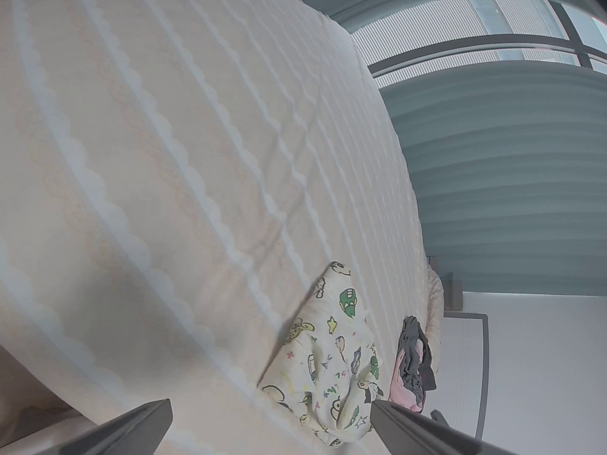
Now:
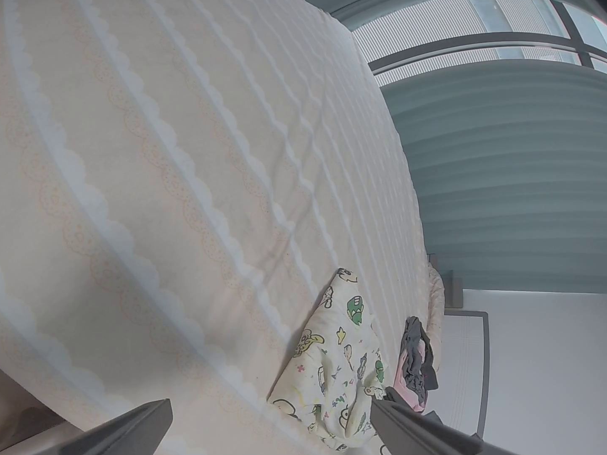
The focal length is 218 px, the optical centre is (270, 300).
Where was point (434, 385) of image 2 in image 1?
[432, 386]
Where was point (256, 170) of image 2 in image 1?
[248, 162]
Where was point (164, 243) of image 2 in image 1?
[157, 225]
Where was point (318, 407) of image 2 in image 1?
[309, 396]
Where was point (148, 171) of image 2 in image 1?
[144, 159]
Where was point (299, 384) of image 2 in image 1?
[288, 370]
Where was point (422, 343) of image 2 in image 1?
[420, 342]
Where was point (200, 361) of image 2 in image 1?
[188, 341]
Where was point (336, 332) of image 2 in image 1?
[327, 320]
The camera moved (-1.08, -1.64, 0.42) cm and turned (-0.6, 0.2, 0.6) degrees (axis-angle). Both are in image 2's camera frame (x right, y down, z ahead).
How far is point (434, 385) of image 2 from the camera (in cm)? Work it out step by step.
In image 1: (432, 386)
Lens distortion: too large to triangulate
Depth: about 72.5 cm
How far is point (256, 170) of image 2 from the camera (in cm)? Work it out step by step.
In image 1: (248, 162)
Lens distortion: too large to triangulate
Depth: about 20.2 cm
